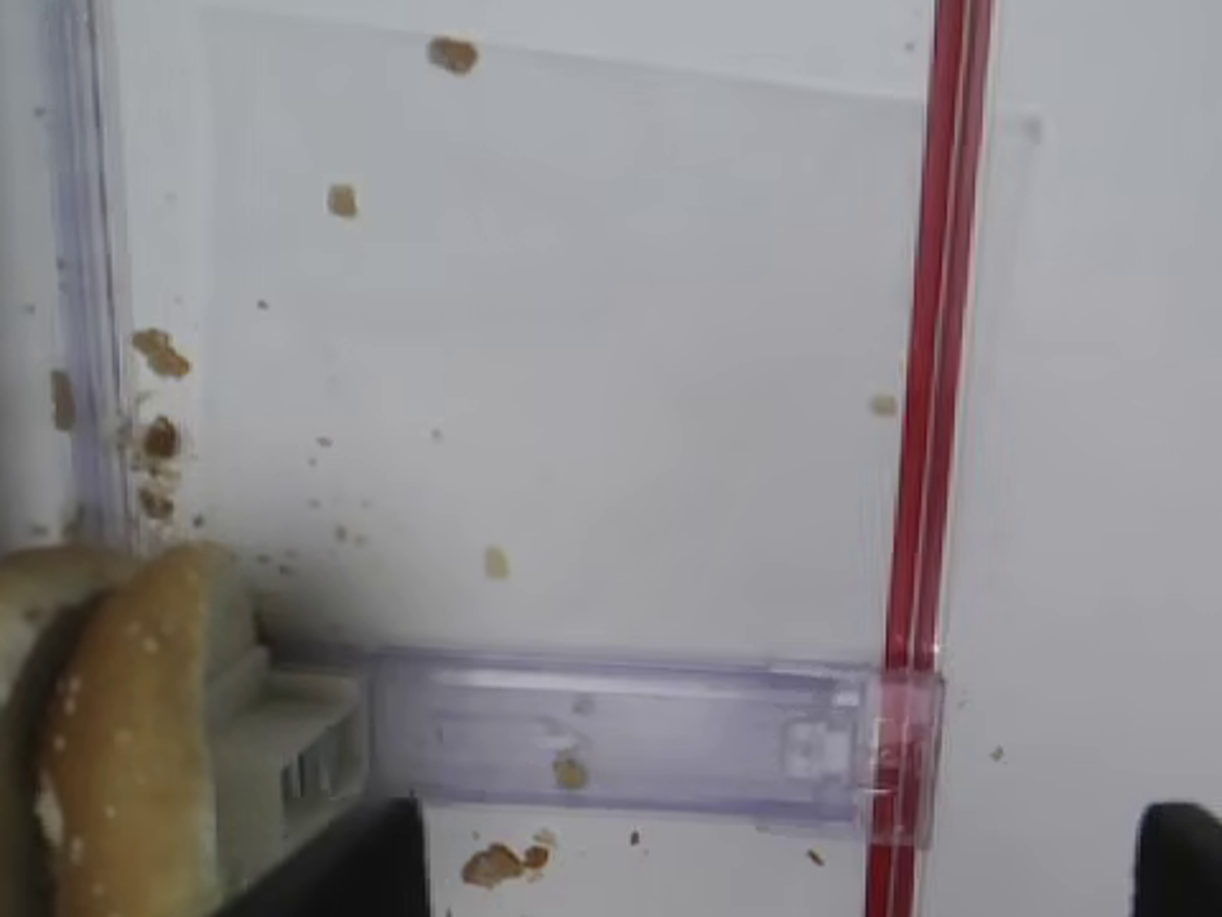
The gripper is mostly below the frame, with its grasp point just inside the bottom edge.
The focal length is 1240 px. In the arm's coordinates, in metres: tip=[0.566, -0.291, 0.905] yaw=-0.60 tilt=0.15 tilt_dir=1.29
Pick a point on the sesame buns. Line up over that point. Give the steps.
Sesame buns: at (90, 747)
Going straight down, the gripper lands at: (808, 559)
Gap right in the image ≈ -0.102 m
Gap up in the image ≈ -0.010 m
Image right, in the arm's axes = (cos(yaw), sin(yaw)) = (cos(-0.60), sin(-0.60)) = (0.825, -0.565)
Image up, in the arm's axes = (-sin(yaw), cos(yaw)) = (0.565, 0.825)
Move = gap right × image right + gap up × image up = -0.102 × (0.825, -0.565) + (-0.010) × (0.565, 0.825) = (-0.090, 0.049) m
Target = tip + move = (0.566, -0.291) + (-0.090, 0.049) = (0.476, -0.242) m
Distance to move = √((-0.090)² + 0.049²) = 0.102 m
Lined up to begin with (within 0.02 m)? 0.102 ≥ 0.02, so no
